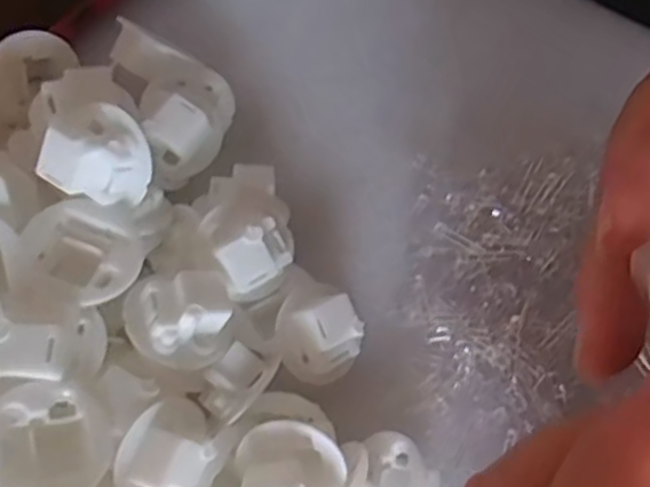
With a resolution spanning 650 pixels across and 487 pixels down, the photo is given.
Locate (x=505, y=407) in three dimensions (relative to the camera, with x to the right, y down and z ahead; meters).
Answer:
(0.061, 0.055, 0.235)

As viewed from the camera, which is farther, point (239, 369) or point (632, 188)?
point (239, 369)

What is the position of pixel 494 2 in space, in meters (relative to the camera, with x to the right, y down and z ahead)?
(0.070, -0.097, 0.291)

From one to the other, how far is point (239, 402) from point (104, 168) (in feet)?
0.27

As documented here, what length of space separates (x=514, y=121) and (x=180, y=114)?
0.396 feet

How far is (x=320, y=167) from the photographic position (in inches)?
10.84

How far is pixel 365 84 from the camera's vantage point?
11.34 inches

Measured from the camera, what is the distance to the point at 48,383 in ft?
0.66

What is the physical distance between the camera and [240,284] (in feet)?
0.76

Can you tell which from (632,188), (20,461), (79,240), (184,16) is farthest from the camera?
(184,16)

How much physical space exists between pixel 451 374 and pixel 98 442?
11.2cm

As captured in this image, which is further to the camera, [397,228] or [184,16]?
[184,16]

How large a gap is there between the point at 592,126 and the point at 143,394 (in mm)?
182

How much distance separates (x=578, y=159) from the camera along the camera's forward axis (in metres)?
0.26

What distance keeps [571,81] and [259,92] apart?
12.1 centimetres

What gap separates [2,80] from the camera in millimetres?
277

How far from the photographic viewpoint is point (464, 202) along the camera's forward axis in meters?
0.26

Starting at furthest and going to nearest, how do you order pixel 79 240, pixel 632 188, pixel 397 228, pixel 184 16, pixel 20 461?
pixel 184 16, pixel 397 228, pixel 79 240, pixel 20 461, pixel 632 188

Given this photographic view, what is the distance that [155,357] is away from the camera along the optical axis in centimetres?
21.8

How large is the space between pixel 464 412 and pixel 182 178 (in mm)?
128

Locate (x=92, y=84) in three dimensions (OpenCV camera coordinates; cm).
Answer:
(-7.4, -5.1, 24.7)

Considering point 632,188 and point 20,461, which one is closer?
point 632,188

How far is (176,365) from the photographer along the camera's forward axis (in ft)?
0.72
